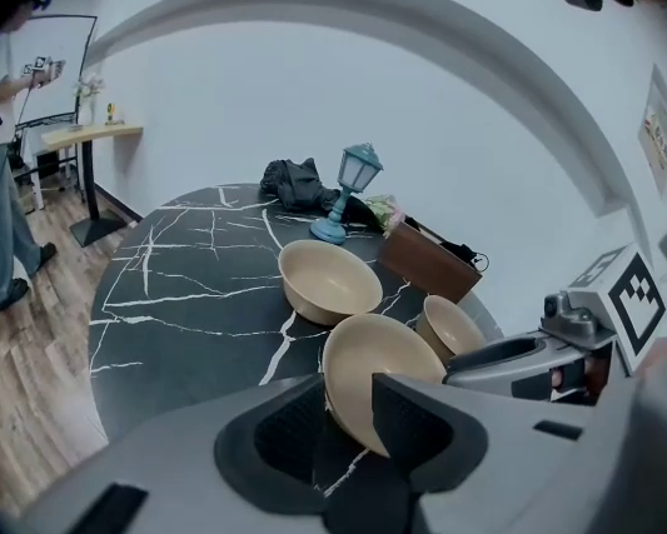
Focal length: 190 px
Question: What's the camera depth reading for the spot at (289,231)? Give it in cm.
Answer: 33.6 centimetres

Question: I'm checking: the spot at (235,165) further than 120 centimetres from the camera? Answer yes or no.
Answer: no

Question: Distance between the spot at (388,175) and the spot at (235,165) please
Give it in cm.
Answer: 63.7 centimetres

